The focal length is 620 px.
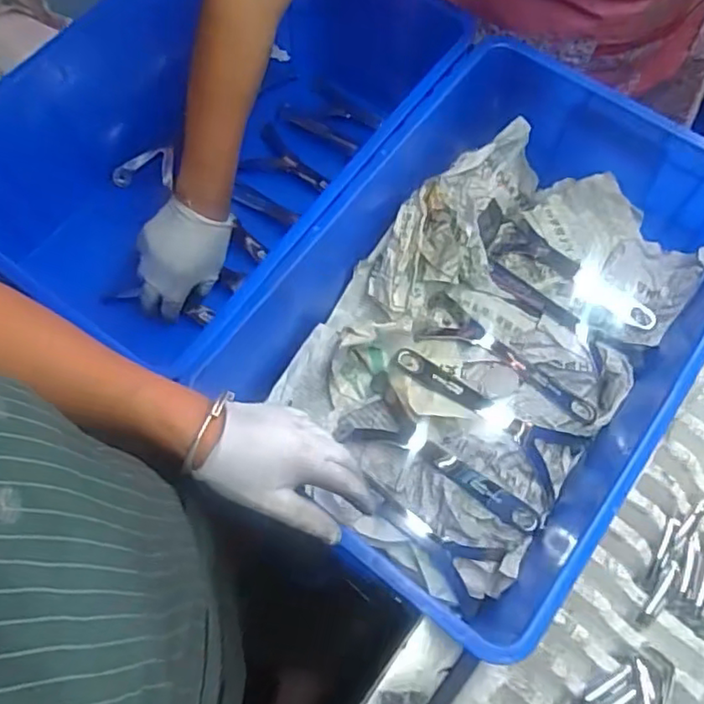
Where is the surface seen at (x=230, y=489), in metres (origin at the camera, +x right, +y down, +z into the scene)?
(-0.082, 0.094, 0.423)

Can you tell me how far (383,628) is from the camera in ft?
3.630

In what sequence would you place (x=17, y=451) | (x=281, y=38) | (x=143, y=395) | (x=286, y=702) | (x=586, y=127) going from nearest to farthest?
1. (x=17, y=451)
2. (x=143, y=395)
3. (x=586, y=127)
4. (x=281, y=38)
5. (x=286, y=702)

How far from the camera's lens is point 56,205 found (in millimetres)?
771

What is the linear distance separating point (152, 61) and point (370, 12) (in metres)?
0.278

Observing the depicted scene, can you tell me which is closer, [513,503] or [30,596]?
[30,596]

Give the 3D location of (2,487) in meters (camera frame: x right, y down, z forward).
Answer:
(-0.149, 0.058, 0.268)

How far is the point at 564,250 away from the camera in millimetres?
707

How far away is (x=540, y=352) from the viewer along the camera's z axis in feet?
2.154

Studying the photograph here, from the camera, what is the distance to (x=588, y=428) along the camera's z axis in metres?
0.648

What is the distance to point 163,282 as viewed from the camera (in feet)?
2.253

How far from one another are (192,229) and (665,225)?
1.725 ft

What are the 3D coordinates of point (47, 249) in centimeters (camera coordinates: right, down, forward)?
(-37.6, -12.7, 77.7)

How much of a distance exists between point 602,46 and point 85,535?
69.1cm

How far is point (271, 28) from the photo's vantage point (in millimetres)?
593

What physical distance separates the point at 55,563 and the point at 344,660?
993 mm

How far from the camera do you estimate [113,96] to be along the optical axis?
2.520 feet

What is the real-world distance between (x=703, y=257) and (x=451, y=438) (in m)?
0.328

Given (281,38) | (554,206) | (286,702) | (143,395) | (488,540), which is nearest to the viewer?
(143,395)

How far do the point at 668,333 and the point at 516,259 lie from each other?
18.3cm

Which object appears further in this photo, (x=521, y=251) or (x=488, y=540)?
(x=521, y=251)

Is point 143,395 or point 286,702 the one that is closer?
point 143,395

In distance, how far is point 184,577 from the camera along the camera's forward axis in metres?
0.379
